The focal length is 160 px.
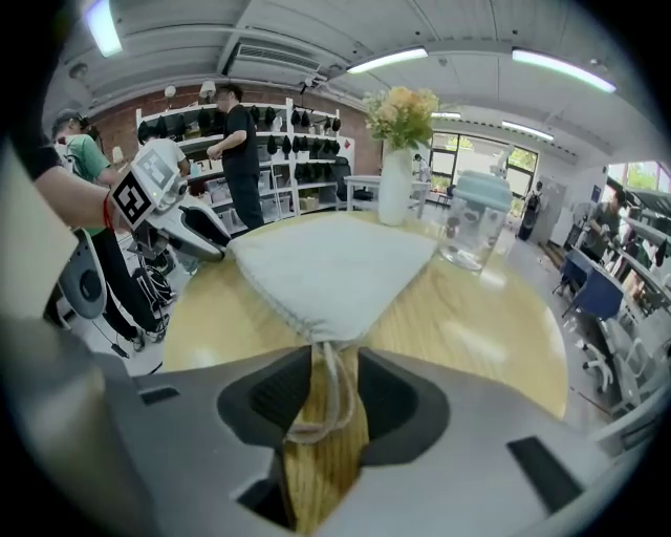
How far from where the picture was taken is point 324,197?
10.530 ft

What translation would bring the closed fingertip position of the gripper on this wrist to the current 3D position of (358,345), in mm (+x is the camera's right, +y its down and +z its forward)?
(23, 12, 19)

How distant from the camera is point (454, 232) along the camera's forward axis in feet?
0.678

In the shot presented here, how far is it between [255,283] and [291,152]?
8.839 ft

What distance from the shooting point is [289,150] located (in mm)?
2001

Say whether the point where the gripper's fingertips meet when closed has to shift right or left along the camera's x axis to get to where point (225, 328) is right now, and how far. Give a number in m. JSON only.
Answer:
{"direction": "left", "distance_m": 0.107}

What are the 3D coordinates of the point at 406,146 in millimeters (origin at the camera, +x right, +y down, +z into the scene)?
(132, -240, 247)

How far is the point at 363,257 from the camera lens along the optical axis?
0.231 metres

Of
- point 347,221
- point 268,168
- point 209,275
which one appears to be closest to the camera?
point 209,275

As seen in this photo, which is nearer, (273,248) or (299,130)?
(273,248)

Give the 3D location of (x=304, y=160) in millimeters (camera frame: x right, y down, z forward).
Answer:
(-566, -1801, 2288)

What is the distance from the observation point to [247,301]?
0.538 feet

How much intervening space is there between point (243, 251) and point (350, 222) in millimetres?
235

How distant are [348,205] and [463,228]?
1.391 m

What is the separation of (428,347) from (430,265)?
0.144 m

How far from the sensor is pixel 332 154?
257.3cm

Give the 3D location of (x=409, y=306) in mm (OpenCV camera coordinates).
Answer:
(78, 41, 162)

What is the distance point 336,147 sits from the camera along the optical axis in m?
2.501

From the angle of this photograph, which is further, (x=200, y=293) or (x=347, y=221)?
(x=347, y=221)

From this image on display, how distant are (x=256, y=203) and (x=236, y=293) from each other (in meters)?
1.571

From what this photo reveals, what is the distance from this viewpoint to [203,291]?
17.5 centimetres

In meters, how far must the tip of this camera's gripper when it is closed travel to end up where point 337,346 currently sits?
0.019

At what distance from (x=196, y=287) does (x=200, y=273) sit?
0.039 metres

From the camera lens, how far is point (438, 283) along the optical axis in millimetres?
192

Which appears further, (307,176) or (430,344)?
(307,176)

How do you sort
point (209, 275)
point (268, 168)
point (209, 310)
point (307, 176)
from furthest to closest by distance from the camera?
1. point (307, 176)
2. point (268, 168)
3. point (209, 275)
4. point (209, 310)
